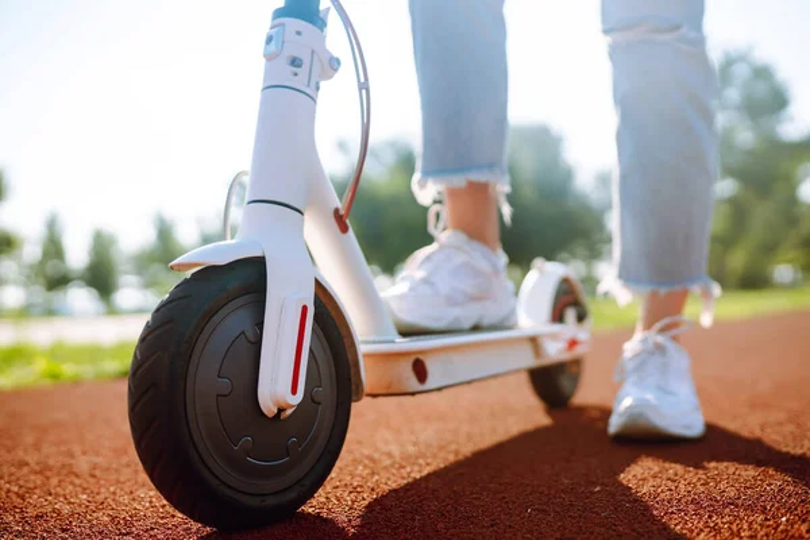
Input: Which one is deeper in the image, the black tire at x=223, y=402 or the surface at x=552, y=280?
Output: the surface at x=552, y=280
Input: Check the photo: how much farther is the surface at x=566, y=284 than the white sneaker at x=452, y=288?
Output: about 44.1 centimetres
Input: Taking 200 centimetres as the threshold, is the surface at x=321, y=323 beyond it from the camera? (Y/N)
Output: N
